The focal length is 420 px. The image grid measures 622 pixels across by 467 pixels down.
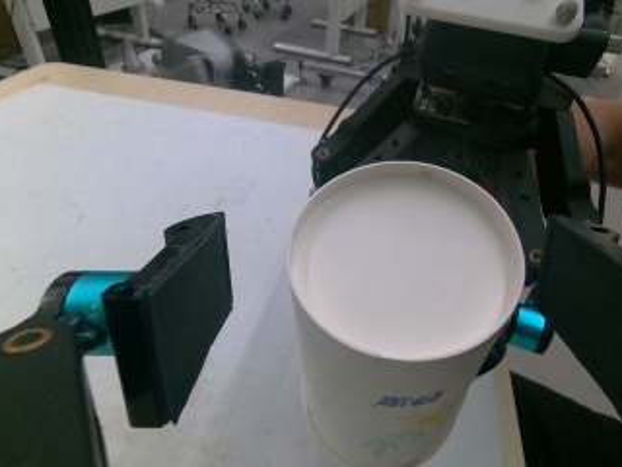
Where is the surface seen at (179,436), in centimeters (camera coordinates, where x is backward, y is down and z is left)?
(-21.1, 9.9, 6.4)

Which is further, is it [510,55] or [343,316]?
[510,55]

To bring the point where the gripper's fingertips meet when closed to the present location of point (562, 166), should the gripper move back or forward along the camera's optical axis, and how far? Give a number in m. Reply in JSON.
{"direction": "forward", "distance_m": 0.040}

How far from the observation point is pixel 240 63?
191.5 centimetres

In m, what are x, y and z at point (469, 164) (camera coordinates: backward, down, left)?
(-0.168, -0.028, -0.065)

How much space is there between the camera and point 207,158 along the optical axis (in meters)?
0.412

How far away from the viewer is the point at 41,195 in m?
0.352

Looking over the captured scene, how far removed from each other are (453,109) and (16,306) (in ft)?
0.891

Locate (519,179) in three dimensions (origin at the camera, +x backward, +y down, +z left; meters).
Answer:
(-0.156, -0.021, -0.080)

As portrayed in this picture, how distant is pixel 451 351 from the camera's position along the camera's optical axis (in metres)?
0.079

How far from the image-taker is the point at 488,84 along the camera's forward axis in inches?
5.72

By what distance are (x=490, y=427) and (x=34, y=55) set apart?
2.311 meters

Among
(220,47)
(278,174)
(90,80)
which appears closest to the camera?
(278,174)

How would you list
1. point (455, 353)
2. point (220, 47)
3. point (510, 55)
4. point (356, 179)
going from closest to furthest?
point (455, 353)
point (356, 179)
point (510, 55)
point (220, 47)

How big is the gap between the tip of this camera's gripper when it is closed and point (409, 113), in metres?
0.090

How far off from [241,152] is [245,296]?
190mm

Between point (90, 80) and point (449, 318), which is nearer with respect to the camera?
point (449, 318)

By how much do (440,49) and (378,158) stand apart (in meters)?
0.045

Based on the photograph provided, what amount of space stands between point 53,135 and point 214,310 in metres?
0.419

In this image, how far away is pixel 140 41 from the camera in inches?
96.28

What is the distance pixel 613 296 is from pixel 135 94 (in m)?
0.570

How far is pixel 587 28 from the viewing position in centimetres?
12.6

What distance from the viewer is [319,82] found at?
2.270 meters

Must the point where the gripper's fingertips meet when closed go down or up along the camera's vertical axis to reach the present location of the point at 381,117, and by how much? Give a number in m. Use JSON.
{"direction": "up", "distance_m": 0.056}

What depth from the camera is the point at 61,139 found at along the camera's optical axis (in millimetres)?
421

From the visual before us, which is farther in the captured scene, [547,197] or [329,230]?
[547,197]

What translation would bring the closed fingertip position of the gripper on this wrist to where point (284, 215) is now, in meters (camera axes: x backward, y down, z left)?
(-0.240, -0.023, 0.040)
